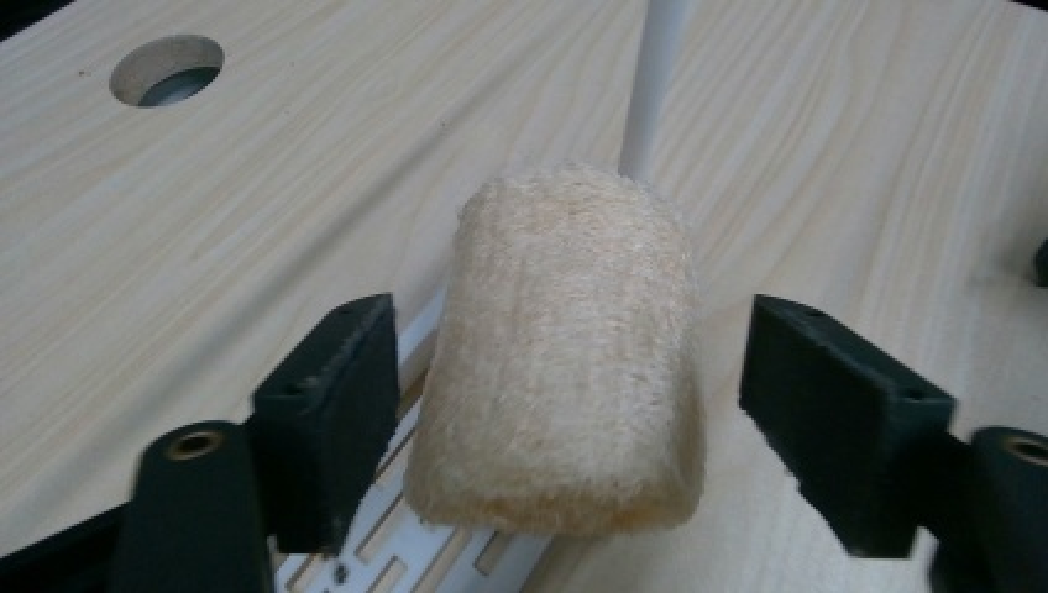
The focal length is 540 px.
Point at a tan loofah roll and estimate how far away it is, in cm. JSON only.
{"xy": [557, 450], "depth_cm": 10.3}
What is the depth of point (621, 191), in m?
0.120
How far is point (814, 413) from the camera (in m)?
0.085
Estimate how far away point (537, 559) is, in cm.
13.9
